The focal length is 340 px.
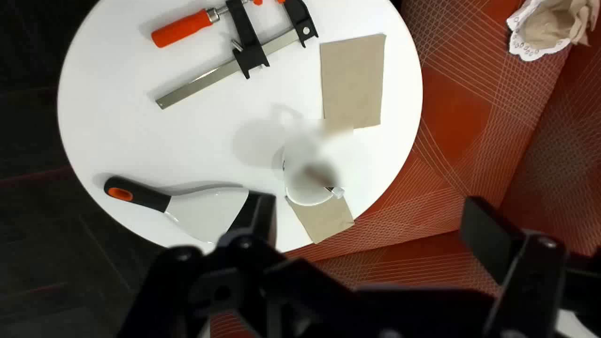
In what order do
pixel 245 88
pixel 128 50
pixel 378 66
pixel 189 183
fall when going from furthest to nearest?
pixel 189 183 > pixel 378 66 > pixel 245 88 > pixel 128 50

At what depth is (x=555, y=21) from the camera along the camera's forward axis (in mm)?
852

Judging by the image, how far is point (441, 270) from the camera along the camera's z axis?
50.29 inches

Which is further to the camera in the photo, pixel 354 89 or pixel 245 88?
pixel 354 89

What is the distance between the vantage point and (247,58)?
1.603ft

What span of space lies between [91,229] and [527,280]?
4.984 feet

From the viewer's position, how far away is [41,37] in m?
0.91

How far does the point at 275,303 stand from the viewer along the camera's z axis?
3.73 inches

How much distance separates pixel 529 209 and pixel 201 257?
4.822ft

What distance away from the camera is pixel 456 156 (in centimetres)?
116.8

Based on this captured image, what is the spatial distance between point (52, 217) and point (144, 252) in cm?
36.4

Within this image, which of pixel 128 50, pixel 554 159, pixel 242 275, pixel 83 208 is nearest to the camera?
pixel 242 275

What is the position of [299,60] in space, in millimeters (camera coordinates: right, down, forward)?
(-7, -169, 532)

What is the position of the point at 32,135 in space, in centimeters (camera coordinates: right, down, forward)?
(-82.7, -10.4, 105.4)

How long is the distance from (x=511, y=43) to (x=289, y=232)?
0.78m

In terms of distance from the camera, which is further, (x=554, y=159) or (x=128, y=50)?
(x=554, y=159)

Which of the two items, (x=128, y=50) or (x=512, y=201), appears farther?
(x=512, y=201)

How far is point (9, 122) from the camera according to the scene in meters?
1.01

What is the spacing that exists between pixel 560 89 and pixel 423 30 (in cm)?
55.3

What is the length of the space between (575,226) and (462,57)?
71.4cm

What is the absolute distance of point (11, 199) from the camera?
115.8cm

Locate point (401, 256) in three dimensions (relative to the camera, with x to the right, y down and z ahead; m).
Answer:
(0.374, 0.329, 1.314)

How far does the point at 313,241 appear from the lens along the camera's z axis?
0.80 metres
